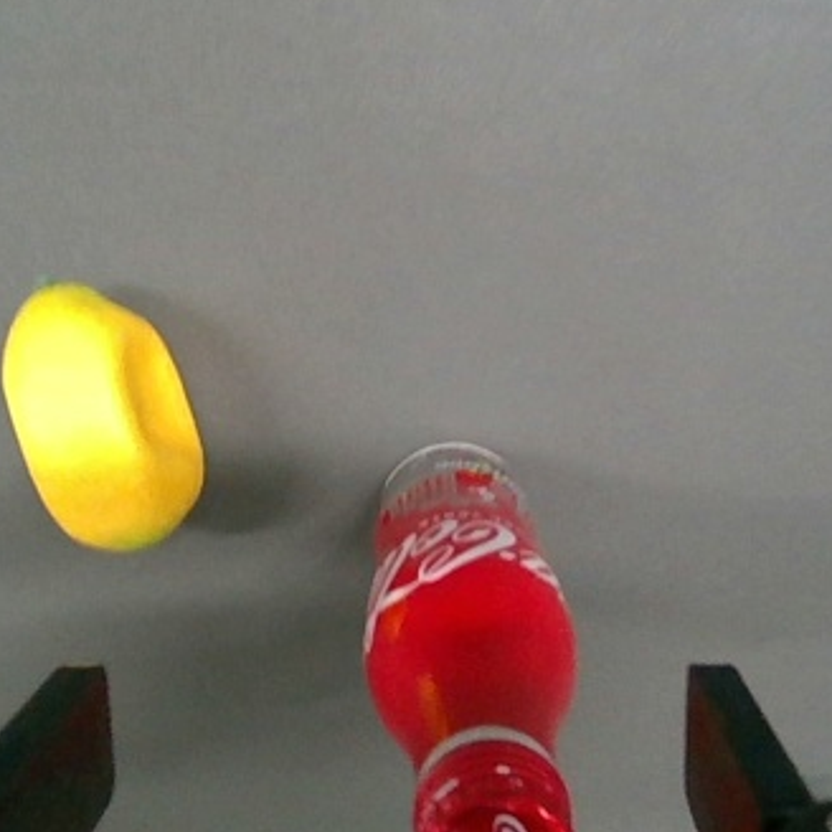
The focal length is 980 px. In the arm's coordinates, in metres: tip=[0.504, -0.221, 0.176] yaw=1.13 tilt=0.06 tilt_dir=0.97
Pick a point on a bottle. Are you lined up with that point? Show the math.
Bottle: at (470, 653)
Spot straight below the gripper: (390, 436)
Gap right in the picture: about 0.017 m
Gap up in the picture: about -0.015 m
Picture right, in the arm's axes = (cos(yaw), sin(yaw)) = (cos(1.13), sin(1.13)) = (0.427, 0.904)
Picture up, in the arm's axes = (-sin(yaw), cos(yaw)) = (-0.904, 0.427)
Move = gap right * picture right + gap up * picture up = 0.017 * (0.427, 0.904) + (-0.015) * (-0.904, 0.427) = (0.021, 0.009) m
Target = tip + move = (0.504, -0.221) + (0.021, 0.009) = (0.525, -0.212) m
Distance to move = sqrt(0.021^2 + 0.009^2) = 0.023 m
Lined up (within 0.02 m)? 0.023 >= 0.02, so no
